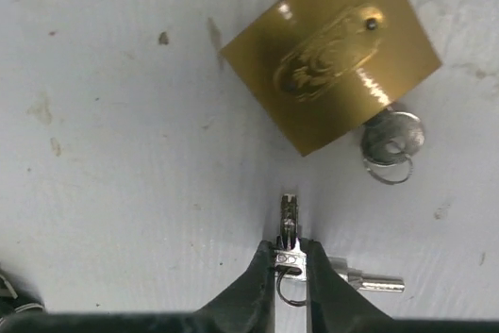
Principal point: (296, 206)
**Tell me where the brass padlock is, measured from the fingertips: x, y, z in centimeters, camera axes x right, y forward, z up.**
(1.3, -5.5, 5.8)

